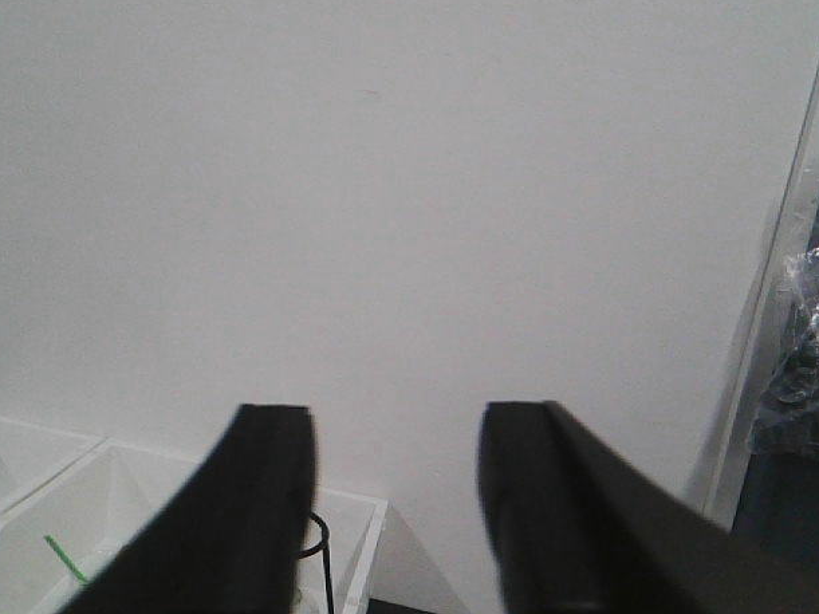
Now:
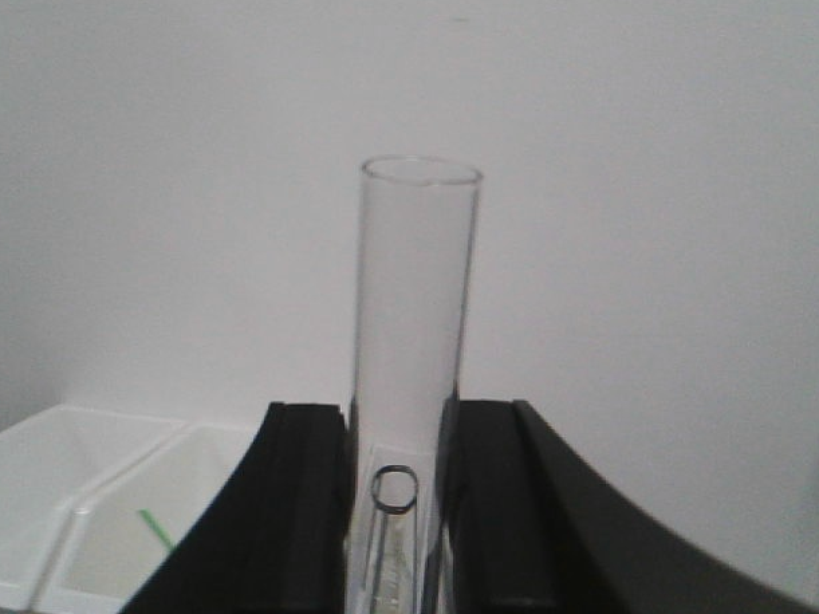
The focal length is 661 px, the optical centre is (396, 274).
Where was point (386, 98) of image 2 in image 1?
[315, 155]
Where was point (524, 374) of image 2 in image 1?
[421, 421]
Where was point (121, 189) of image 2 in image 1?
[51, 212]
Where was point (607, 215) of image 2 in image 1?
[507, 285]
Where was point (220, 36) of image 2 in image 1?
[160, 77]
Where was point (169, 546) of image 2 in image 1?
[69, 569]
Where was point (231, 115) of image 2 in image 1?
[165, 154]
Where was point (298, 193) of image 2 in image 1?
[224, 235]
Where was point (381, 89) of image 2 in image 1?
[310, 146]
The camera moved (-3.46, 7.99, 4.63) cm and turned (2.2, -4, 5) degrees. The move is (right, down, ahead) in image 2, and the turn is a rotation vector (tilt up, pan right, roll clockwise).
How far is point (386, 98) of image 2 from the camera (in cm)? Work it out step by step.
In image 1: (315, 155)
Lens distortion: small
Corrected for the turn = (315, 155) rotated by (-2.2, 4, -5) degrees = (353, 187)
Parallax in y = 187 - 98 = 89 px
Pixels from centre = 187 - 274 = -87 px
Depth = (focal length * move down - pixels from centre * move ahead) / parallax = (661 * 7.99 - (-87) * 4.63) / 89 = (5281.39 - (-402.81)) / 89 = 5684.2 / 89 = 63.9 cm
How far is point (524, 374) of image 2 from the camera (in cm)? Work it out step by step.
In image 1: (421, 421)
Lens distortion: small
Corrected for the turn = (421, 421) rotated by (-2.2, 4, -5) degrees = (482, 444)
Parallax in y = 444 - 374 = 70 px
Pixels from centre = 444 - 274 = 170 px
Depth = (focal length * move down - pixels from centre * move ahead) / parallax = (661 * 7.99 - 170 * 4.63) / 70 = (5281.39 - 787.1) / 70 = 4494.29 / 70 = 64.2 cm
